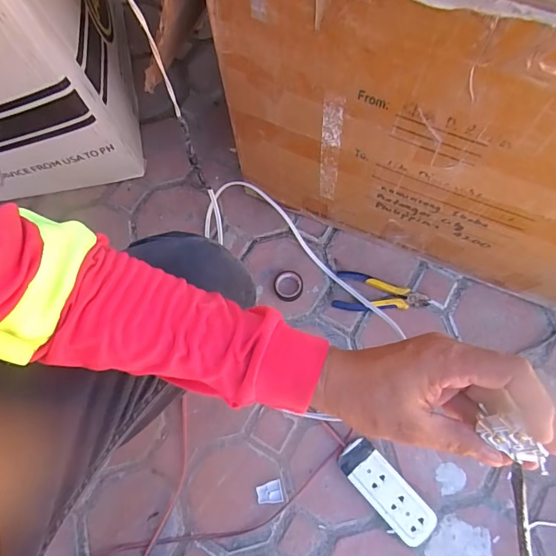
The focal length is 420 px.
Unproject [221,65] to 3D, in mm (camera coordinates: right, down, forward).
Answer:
(-68, -254, 509)

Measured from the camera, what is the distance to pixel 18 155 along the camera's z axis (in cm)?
65.9

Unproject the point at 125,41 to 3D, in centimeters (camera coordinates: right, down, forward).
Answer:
(-34.8, -53.8, 97.1)

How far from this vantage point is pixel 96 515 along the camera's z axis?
63.4cm

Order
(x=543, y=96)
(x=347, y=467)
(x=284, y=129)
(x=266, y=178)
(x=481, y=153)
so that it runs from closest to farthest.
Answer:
1. (x=543, y=96)
2. (x=481, y=153)
3. (x=284, y=129)
4. (x=347, y=467)
5. (x=266, y=178)

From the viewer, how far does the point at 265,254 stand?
74.7 centimetres

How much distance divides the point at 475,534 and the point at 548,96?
0.58 metres

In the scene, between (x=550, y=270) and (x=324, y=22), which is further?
(x=550, y=270)

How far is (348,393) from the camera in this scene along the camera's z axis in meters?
0.27

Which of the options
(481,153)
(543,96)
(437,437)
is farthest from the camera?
(481,153)

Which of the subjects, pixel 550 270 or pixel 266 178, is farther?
pixel 266 178

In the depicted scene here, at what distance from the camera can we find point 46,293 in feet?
0.95

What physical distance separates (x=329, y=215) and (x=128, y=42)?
26.19 inches

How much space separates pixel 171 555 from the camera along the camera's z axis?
2.012ft

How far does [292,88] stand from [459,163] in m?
0.20

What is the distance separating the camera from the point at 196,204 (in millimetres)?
796

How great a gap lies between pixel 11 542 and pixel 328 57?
0.51 metres

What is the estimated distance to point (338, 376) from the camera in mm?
280

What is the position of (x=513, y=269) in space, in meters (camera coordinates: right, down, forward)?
(0.346, -0.012, 0.617)

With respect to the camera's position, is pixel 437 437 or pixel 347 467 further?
pixel 347 467

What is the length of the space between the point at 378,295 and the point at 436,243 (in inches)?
4.98

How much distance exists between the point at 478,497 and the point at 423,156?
498 mm

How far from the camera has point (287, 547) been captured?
61.5cm
